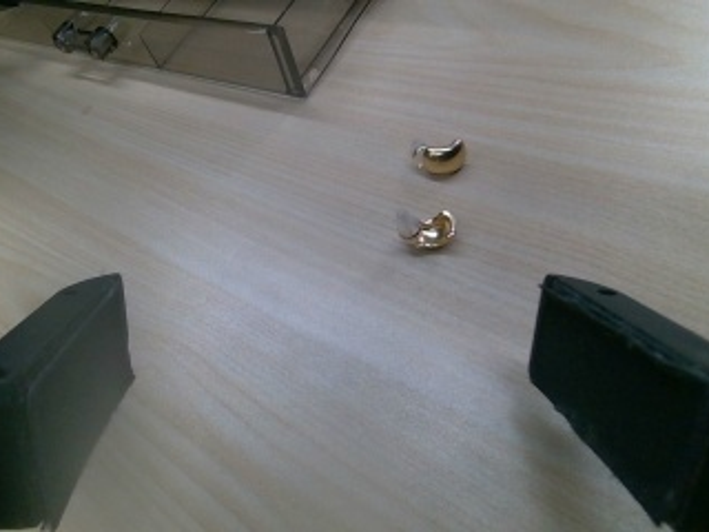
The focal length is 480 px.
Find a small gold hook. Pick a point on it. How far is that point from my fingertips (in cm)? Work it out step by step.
Where the fingertips would meet: at (323, 293), depth ≈ 11.2 cm
Small gold hook: at (424, 233), depth ≈ 13.4 cm
Forward = object depth − fingertip depth = 13.4 − 11.2 = 2.2 cm
Right of the fingertips ≈ 3.0 cm
Down from the fingertips ≈ -1.5 cm
Distance = √(forward² + right² + down²) = √(2.2² + 3.0² + (-1.5)²) = 4.0 cm
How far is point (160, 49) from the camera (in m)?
0.225
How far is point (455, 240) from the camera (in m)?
0.134
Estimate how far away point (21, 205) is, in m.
0.192
